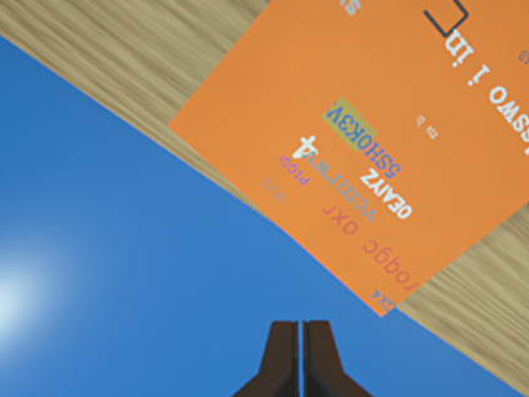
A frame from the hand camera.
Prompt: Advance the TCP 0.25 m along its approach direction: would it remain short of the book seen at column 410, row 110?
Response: no

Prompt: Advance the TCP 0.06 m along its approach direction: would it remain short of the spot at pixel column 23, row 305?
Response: yes

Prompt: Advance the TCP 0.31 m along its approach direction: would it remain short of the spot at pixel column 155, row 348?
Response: no

